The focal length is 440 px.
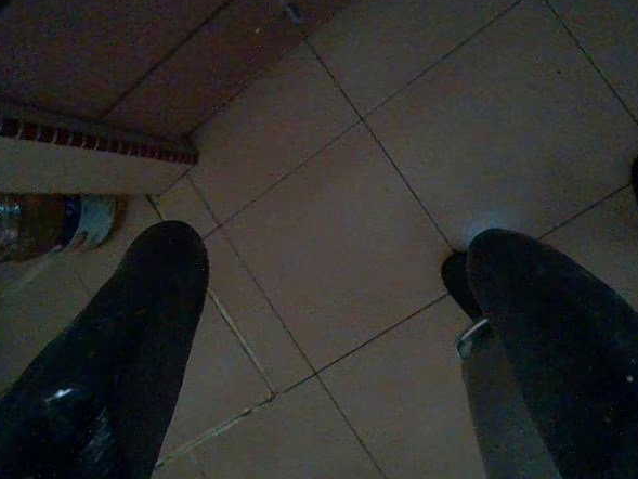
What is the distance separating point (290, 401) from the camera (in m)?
0.719

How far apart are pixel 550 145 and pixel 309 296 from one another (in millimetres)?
409

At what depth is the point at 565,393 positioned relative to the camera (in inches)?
2.66

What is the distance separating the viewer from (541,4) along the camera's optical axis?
58.0cm

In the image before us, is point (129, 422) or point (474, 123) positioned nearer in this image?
point (129, 422)

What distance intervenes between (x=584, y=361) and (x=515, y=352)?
0.018 metres

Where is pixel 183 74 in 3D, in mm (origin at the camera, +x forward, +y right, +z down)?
(543, -167, -204)

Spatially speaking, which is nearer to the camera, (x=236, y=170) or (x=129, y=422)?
(x=129, y=422)

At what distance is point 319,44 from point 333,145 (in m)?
0.149

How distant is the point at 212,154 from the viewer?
0.714 m

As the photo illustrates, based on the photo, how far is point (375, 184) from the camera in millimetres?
650

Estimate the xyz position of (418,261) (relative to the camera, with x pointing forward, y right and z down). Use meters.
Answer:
(0.655, 0.148, 0.033)

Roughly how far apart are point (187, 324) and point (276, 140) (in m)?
0.622

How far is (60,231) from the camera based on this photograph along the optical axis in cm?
63.4

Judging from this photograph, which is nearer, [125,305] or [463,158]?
[125,305]

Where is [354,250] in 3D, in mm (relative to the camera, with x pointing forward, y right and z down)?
(674, 54, 17)

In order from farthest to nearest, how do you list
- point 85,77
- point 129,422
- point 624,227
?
point 624,227 > point 85,77 > point 129,422

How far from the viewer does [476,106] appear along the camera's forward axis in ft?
1.992

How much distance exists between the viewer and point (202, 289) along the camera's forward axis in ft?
0.320

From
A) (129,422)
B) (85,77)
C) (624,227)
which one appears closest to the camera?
(129,422)

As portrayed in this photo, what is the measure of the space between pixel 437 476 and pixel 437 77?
0.594 metres

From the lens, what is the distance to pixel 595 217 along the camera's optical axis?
593 millimetres
